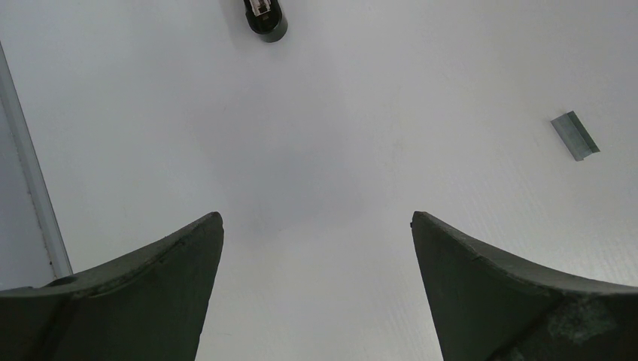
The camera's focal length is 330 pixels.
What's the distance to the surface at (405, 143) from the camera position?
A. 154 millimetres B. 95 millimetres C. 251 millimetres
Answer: C
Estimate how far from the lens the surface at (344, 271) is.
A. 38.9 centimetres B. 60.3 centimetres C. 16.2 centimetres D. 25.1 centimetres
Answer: D
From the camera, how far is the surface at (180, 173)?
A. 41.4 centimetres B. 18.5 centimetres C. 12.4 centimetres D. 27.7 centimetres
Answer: D
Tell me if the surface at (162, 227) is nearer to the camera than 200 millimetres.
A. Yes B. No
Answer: B
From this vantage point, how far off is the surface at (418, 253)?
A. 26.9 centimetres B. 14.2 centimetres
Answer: B
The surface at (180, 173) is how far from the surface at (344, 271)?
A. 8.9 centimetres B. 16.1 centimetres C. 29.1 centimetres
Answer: B
